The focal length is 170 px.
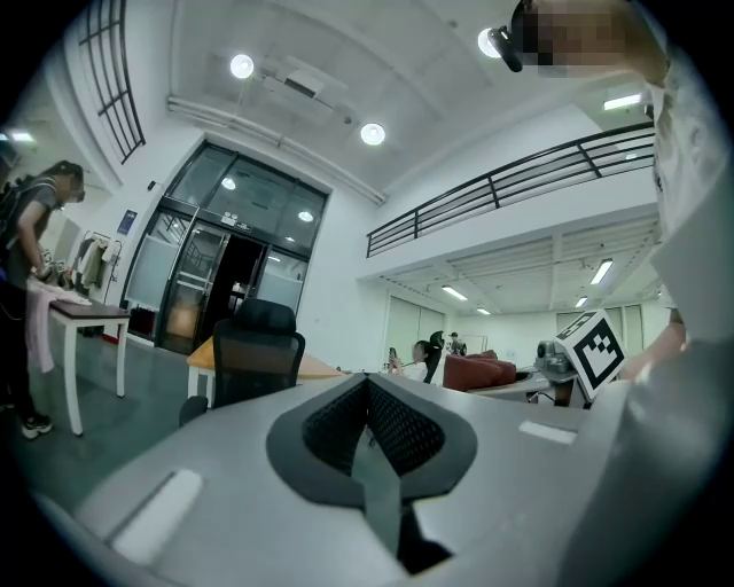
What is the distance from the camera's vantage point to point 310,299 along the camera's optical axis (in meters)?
3.324

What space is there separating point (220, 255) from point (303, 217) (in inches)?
76.46

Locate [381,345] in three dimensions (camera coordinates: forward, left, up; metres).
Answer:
(4.145, -0.388, -1.359)

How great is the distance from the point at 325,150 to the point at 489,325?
22.428ft

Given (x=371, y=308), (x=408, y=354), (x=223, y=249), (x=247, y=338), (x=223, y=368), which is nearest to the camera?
(x=223, y=368)

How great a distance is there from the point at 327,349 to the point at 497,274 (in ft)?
12.138

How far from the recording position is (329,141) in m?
3.015

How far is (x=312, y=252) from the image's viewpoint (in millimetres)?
3597

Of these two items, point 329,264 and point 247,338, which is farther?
point 329,264

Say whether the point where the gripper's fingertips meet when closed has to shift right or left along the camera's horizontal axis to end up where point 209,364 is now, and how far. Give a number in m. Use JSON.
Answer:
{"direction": "left", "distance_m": 0.789}

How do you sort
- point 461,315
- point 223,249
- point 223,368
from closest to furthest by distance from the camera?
point 223,368 < point 223,249 < point 461,315

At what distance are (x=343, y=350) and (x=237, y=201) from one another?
3795 millimetres

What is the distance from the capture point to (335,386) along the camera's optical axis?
0.087 meters

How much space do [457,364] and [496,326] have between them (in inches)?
247.79

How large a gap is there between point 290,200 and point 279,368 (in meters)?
3.882

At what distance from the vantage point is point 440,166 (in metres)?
3.011

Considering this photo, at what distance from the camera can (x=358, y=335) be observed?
3803mm

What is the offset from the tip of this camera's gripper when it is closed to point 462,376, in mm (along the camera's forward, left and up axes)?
(77, -113, -54)

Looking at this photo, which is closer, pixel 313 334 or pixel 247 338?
pixel 247 338

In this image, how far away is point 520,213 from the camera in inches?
60.69

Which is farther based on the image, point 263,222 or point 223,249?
point 263,222

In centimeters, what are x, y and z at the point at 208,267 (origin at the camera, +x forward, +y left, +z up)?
(243.7, 277.3, 40.3)

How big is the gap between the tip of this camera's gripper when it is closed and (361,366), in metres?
4.000

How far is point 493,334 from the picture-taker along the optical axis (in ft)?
15.776

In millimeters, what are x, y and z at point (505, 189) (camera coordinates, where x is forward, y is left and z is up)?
(1846, -1960, 1418)

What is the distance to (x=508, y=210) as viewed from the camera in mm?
1662

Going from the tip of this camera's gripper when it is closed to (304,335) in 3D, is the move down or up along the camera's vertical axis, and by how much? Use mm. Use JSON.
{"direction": "down", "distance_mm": 806}
